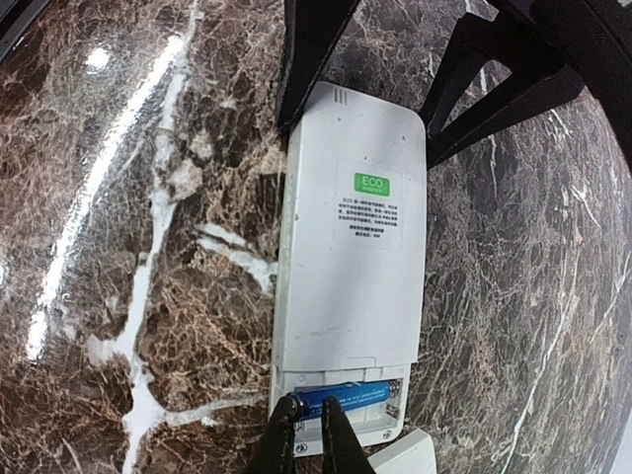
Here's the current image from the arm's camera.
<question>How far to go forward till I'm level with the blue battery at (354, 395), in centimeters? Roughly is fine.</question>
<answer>1</answer>
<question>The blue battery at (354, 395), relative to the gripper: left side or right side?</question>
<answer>right</answer>
